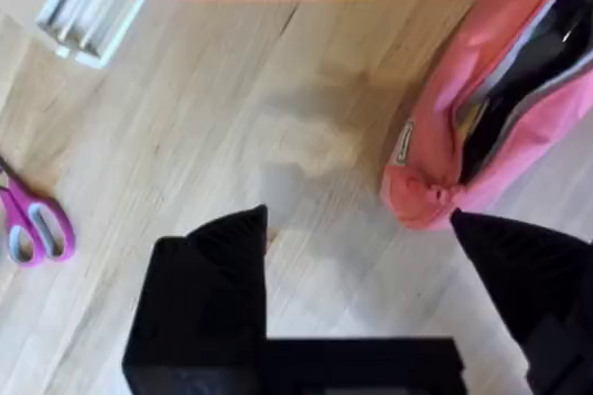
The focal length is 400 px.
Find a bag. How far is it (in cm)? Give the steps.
Location: (527, 70)
Opposite edges: (441, 59), (555, 141)
Size in the image = sqrt((555 - 441)^2 + (141 - 59)^2) = 140 px
Physical size ≈ 9.9 cm
Distance = focal length * physical size / size in the image = 400 * 9.9 / 140 = 28.3 cm
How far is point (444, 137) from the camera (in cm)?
29.2
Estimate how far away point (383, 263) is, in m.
0.37
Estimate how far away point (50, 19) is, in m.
0.36
